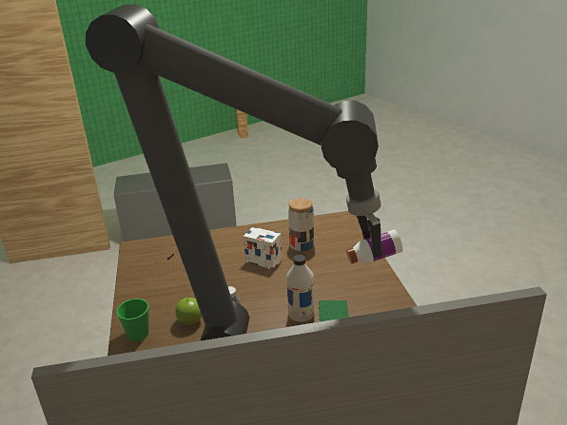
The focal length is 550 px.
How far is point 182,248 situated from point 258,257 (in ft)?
1.772

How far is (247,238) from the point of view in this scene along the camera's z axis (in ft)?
5.322

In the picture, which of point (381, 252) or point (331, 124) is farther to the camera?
point (381, 252)

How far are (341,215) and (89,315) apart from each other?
136.8cm

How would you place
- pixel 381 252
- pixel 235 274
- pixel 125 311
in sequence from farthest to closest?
pixel 235 274
pixel 125 311
pixel 381 252

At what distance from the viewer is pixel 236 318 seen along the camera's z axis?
4.052ft

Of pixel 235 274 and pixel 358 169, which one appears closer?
pixel 358 169

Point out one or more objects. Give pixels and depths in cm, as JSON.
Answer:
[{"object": "bottle", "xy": [300, 290], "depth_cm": 138.1}, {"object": "cup", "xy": [134, 325], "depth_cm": 135.1}, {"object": "jar", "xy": [301, 224], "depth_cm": 165.8}]

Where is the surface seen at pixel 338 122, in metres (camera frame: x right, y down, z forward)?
(0.093, -0.153, 0.935)

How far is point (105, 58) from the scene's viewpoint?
914mm

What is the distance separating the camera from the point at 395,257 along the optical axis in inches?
113.17

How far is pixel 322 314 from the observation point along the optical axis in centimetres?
141.6

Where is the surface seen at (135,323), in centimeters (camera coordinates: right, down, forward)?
(-36.5, 27.5, 134.9)

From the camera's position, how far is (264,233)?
1633 mm

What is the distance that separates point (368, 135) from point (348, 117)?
1.81 inches

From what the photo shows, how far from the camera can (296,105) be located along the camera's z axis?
0.948m

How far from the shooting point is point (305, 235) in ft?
5.508

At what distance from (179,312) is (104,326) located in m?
1.238
